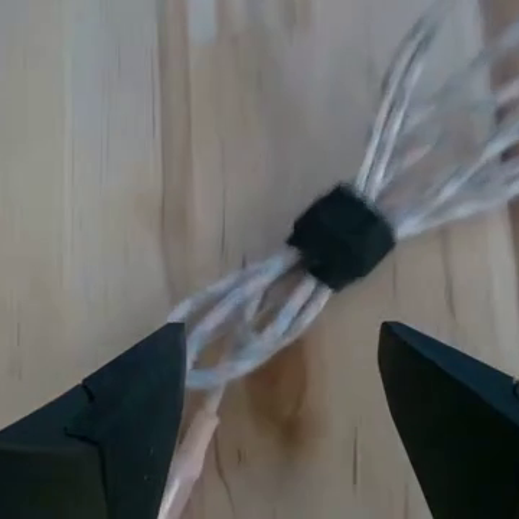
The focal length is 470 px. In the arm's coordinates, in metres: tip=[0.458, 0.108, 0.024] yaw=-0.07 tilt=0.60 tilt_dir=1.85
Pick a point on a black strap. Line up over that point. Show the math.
Black strap: pixel (340, 234)
Spot straight below the gripper: (297, 340)
Gap right in the image ~ 0.012 m
Gap up in the image ~ 0.027 m
Image right, in the arm's axes = (cos(yaw), sin(yaw)) = (cos(-0.07), sin(-0.07)) = (0.998, -0.070)
Image up, in the arm's axes = (-sin(yaw), cos(yaw)) = (0.070, 0.998)
Move = gap right * image right + gap up * image up = 0.012 * (0.998, -0.070) + 0.027 * (0.070, 0.998) = (0.014, 0.026) m
Target = tip + move = (0.458, 0.108) + (0.014, 0.026) = (0.472, 0.134) m
Distance to move = sqrt(0.014**2 + 0.026**2) = 0.030 m
Lined up before moving (within 0.02 m)? 0.030 >= 0.02, so no
